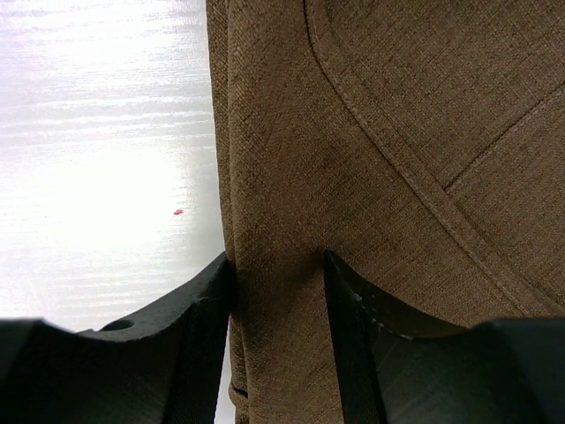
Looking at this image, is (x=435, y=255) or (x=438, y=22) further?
(x=435, y=255)

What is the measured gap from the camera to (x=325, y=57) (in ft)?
0.421

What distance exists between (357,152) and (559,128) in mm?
87

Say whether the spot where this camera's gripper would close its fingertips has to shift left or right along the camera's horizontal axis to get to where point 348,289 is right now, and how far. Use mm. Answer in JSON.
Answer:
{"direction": "right", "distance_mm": 22}

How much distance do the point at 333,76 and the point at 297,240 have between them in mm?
66

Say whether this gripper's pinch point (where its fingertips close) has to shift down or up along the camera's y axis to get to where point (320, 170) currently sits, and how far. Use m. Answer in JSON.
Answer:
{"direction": "up", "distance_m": 0.038}

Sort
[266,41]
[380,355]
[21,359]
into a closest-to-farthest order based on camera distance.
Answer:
[21,359]
[380,355]
[266,41]

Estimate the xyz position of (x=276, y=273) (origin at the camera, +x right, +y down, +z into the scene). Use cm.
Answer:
(-0.2, 2.5, 14.3)

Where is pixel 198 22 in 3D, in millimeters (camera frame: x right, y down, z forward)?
(-30, -68, 123)

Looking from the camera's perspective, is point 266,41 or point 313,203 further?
point 313,203

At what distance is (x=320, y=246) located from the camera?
0.151m

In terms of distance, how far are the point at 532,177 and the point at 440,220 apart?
0.148 ft

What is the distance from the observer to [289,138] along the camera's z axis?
131mm

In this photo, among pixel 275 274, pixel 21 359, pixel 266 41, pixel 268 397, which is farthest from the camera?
pixel 268 397

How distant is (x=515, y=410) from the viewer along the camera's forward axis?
0.115 ft

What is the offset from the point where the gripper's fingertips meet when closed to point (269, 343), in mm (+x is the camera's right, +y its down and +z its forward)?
(-3, 37, 5)

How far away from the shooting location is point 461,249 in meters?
0.155

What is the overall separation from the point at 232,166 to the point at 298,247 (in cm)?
4.5

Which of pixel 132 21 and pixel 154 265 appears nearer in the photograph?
pixel 132 21

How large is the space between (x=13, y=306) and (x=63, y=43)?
11.2cm

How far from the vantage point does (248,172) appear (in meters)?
0.126

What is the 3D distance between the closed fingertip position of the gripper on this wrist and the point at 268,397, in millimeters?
69

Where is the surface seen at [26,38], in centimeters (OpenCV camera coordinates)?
(-8.9, -6.1, 11.9)

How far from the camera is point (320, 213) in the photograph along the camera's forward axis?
5.76 inches

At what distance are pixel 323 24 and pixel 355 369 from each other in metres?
0.115

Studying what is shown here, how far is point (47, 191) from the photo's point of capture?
0.446 feet

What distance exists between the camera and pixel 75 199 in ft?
0.453
